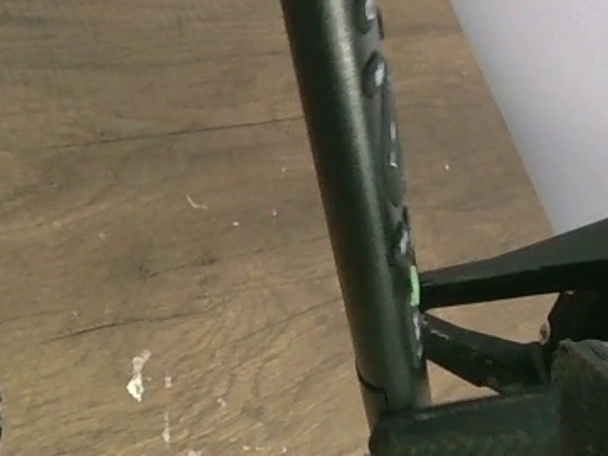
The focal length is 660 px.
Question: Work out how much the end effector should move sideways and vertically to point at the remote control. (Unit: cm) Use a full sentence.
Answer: Aligning the claw with the remote control in the gripper frame takes 1.3cm right and 2.4cm up.

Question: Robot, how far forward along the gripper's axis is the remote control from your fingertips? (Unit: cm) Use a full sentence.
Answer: The fingertips would draw even with the remote control after a forward move of 2.8cm.

